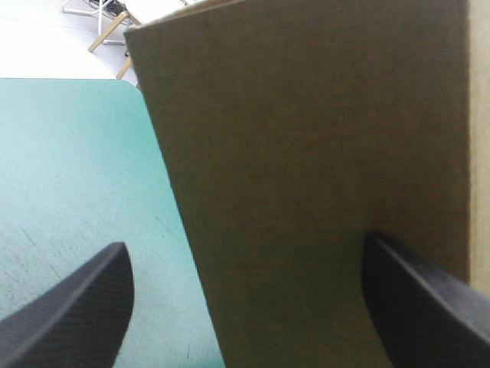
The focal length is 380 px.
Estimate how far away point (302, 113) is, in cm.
11.1
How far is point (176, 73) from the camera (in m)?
0.116
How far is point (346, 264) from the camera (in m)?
0.126
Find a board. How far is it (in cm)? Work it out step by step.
Location: (306, 169)
Edges: (171, 185), (468, 182)
Size in the image = sqrt((468 - 171)**2 + (185 - 182)**2) = 297 px
Real size ~ 9.1 cm
Distance = focal length * real size / size in the image = 380 * 9.1 / 297 = 11.6 cm
